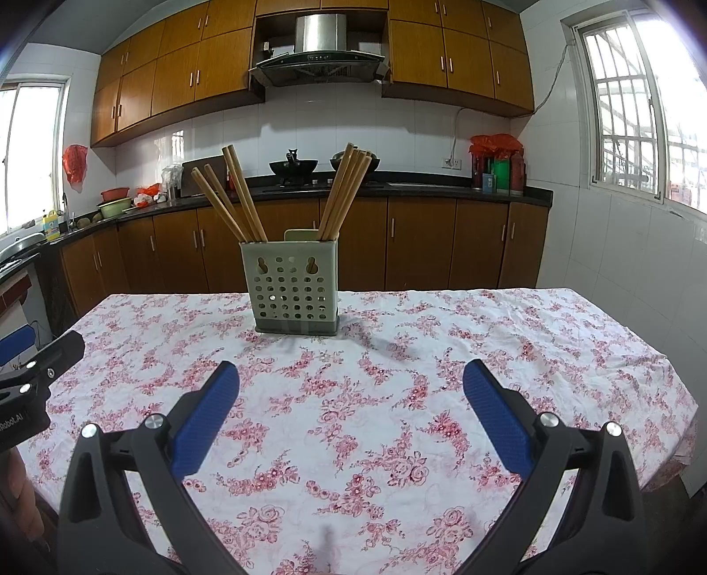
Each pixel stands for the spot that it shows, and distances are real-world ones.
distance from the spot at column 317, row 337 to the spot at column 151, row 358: 10.3 in.
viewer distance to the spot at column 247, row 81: 49.9 in.
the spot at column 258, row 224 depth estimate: 12.8 in.
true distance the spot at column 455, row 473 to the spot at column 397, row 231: 56.3 in.
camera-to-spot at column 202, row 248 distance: 58.8 in.
